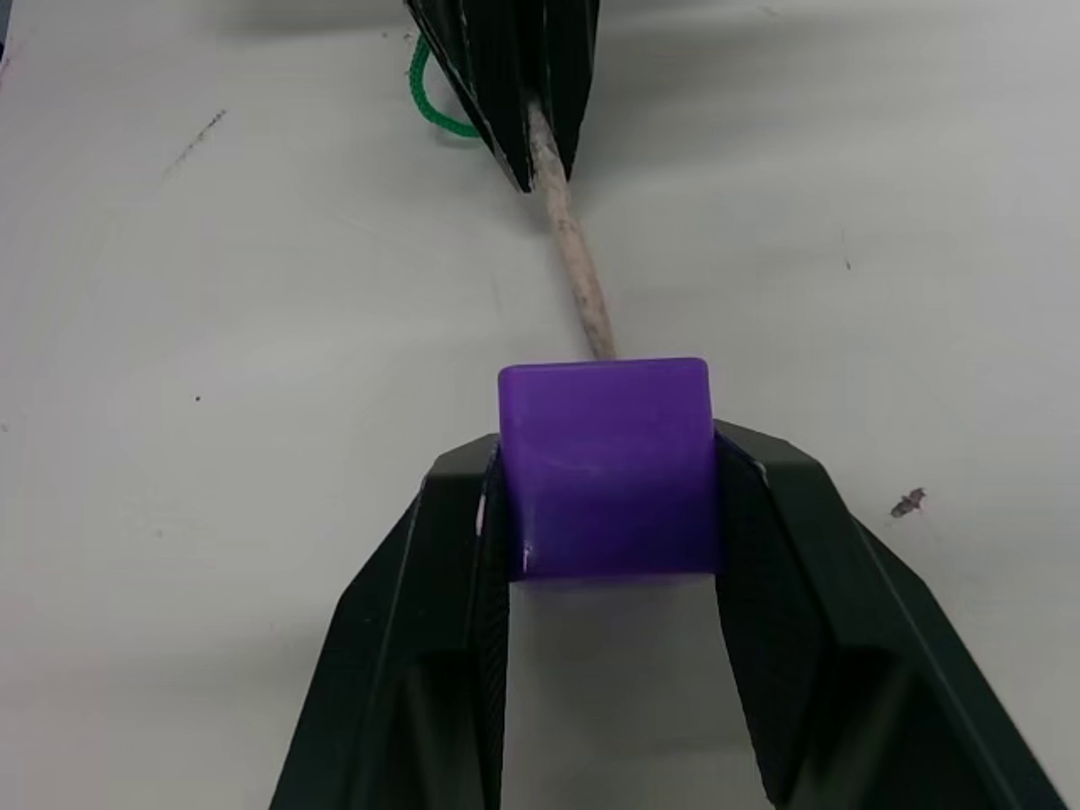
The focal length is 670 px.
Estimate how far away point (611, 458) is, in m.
0.083
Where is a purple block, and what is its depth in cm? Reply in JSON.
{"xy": [610, 448], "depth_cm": 8.3}
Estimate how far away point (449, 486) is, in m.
0.076
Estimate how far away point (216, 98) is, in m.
0.136
